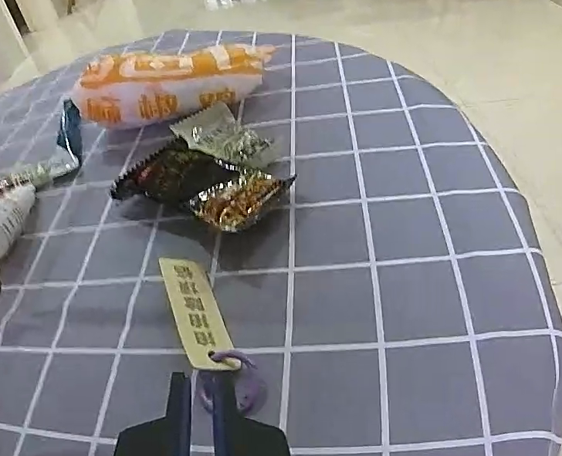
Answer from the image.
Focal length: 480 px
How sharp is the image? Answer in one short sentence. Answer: The image is somewhat soft and grainy, with fine details blurred.
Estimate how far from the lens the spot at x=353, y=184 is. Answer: 0.21 m
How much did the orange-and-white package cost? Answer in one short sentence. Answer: I can't tell its price from the photo.
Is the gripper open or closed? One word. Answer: Open
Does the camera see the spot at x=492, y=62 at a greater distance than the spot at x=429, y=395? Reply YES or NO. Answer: YES
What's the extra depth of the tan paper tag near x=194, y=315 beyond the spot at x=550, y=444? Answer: 0.04 m
